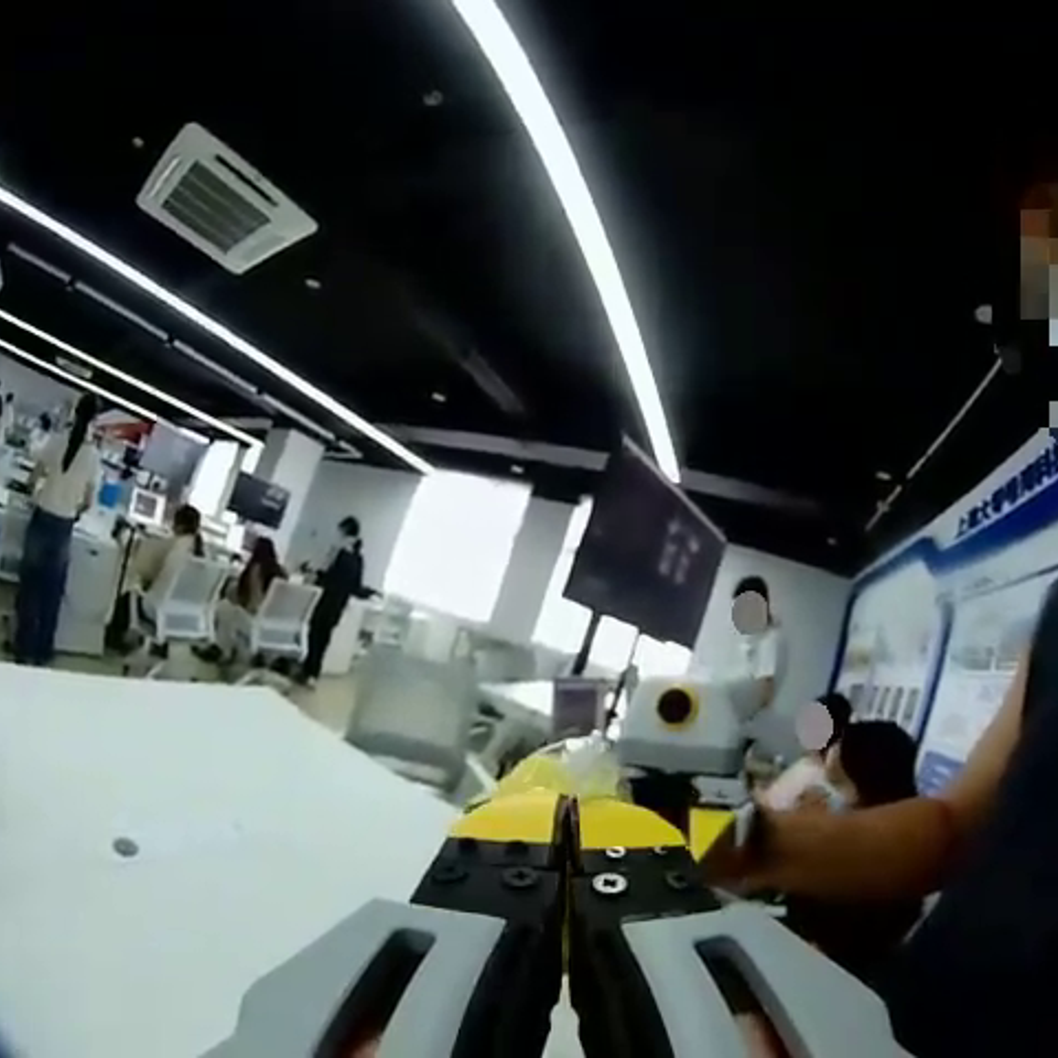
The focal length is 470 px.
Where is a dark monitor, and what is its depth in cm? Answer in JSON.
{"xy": [649, 552], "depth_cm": 103.8}
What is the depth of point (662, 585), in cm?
110.9
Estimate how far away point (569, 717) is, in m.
1.04
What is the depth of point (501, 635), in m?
5.09
